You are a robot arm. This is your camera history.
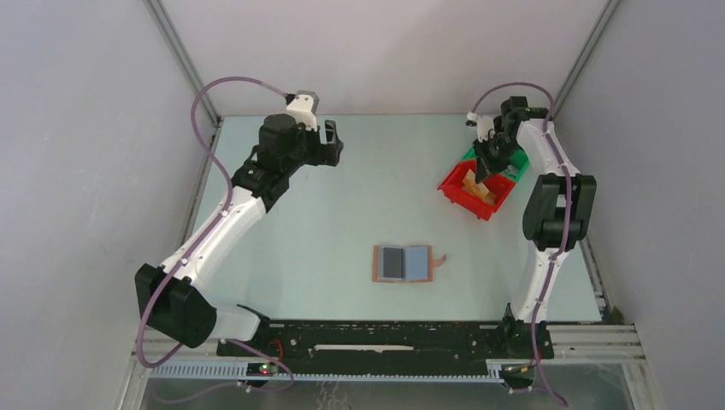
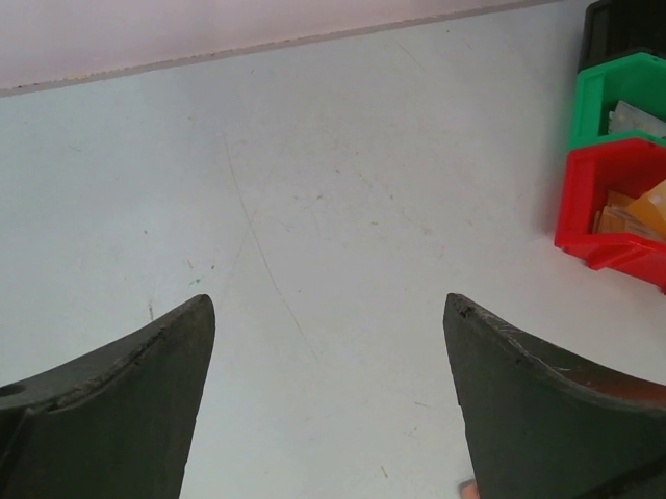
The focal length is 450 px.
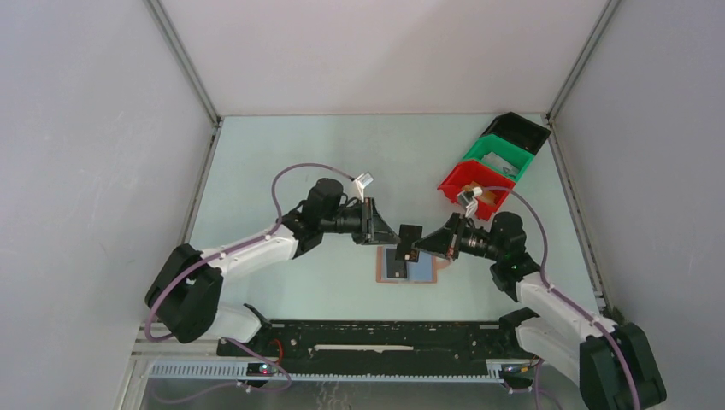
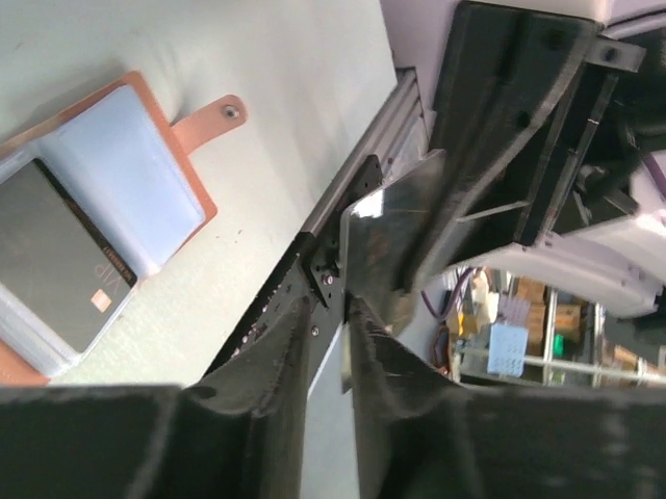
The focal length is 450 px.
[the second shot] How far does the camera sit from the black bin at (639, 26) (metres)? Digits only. 0.575
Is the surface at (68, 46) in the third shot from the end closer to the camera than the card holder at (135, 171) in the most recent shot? No.
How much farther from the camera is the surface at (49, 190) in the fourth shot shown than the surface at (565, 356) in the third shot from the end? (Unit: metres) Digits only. 0.121
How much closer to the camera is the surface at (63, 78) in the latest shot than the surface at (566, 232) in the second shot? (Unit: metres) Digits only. 0.225
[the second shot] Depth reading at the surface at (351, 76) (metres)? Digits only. 0.529
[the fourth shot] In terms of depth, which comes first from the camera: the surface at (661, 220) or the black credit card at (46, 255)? black credit card at (46, 255)
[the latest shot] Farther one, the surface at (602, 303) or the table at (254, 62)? surface at (602, 303)
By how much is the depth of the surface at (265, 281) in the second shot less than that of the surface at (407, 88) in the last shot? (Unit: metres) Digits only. 0.236
